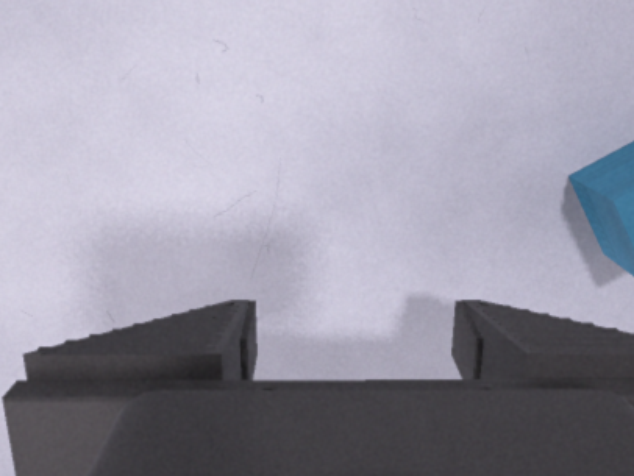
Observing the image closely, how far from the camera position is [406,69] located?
0.551ft

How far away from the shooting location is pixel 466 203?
7.10 inches

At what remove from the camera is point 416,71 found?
0.551 feet

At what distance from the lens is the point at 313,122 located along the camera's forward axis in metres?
0.172

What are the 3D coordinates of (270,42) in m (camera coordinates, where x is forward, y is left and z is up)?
(0.165, 0.012, 0.053)

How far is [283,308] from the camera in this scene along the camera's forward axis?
191 millimetres

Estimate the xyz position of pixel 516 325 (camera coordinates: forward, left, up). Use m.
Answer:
(0.117, -0.038, -0.017)

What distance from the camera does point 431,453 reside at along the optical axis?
7.8 centimetres

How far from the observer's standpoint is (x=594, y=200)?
166 mm

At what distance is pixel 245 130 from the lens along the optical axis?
173 mm

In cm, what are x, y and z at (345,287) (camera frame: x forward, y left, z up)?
(18.9, -0.9, -1.5)

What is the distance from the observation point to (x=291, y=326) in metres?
0.193
